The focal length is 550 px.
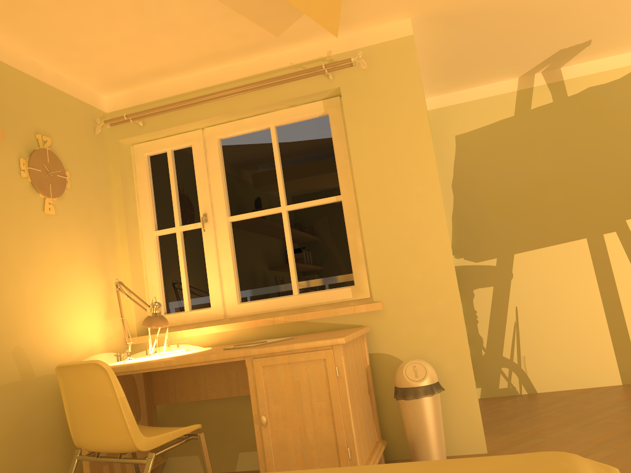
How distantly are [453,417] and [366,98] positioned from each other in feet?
5.93

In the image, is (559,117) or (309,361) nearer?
(309,361)

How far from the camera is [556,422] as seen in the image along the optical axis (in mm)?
3197

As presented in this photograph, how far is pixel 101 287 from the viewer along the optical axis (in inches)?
126

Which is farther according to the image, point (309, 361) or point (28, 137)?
point (28, 137)

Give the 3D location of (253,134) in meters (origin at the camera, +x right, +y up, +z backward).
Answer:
(-0.39, 0.65, -3.46)

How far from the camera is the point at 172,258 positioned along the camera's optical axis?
3.53 metres

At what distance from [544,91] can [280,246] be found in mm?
2473

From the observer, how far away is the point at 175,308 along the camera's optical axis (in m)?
3.49

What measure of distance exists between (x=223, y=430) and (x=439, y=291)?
148cm

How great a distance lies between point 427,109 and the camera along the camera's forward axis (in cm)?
444

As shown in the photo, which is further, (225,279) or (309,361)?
(225,279)

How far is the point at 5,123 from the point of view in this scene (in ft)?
8.84

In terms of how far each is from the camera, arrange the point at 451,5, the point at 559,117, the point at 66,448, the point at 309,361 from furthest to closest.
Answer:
1. the point at 559,117
2. the point at 451,5
3. the point at 66,448
4. the point at 309,361

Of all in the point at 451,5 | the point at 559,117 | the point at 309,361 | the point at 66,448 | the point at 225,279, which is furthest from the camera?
the point at 559,117

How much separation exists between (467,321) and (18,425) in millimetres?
3073

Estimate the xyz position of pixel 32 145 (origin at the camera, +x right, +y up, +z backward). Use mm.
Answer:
(-1477, 474, -2851)

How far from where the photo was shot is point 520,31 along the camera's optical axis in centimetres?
348

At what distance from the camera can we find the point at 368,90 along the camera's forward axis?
3130 mm

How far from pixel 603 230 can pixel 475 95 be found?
1.41 m

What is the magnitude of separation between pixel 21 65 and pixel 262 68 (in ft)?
4.30

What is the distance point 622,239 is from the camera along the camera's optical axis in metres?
4.00

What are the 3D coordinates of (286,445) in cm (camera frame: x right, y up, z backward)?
(-12, -91, -238)
